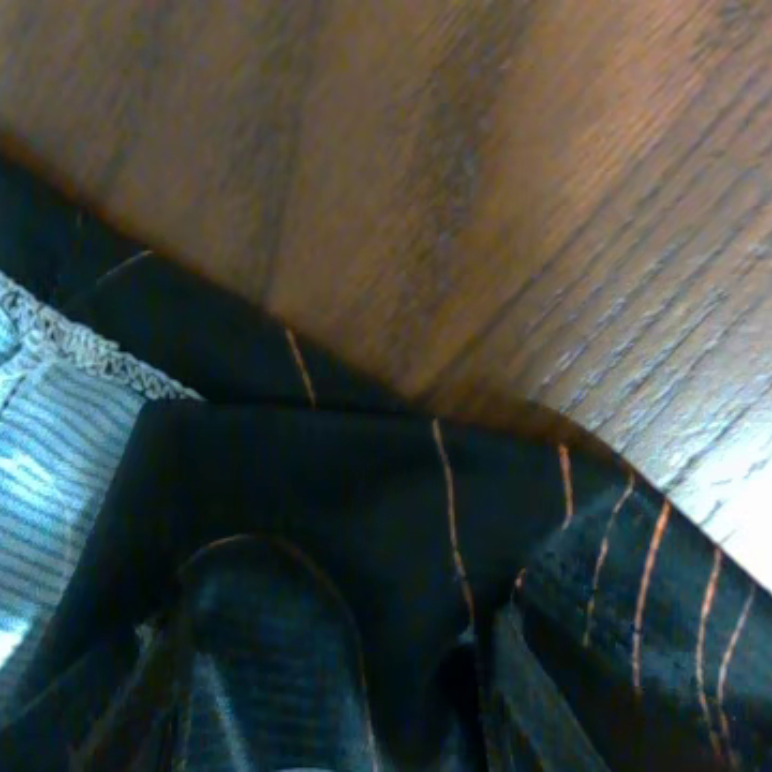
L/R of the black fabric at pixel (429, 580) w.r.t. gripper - right
